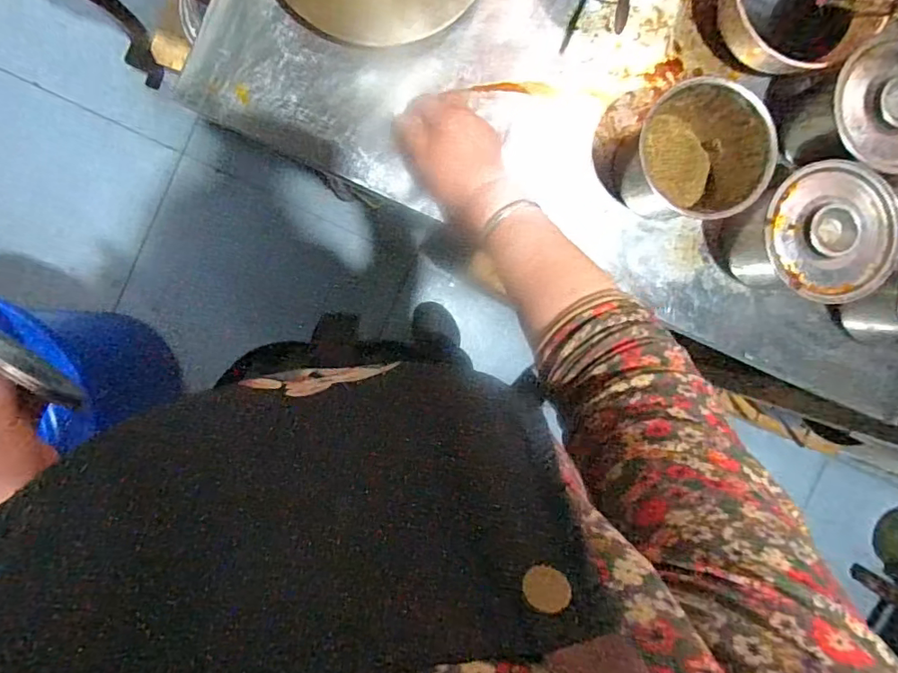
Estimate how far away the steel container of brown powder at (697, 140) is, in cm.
49.3
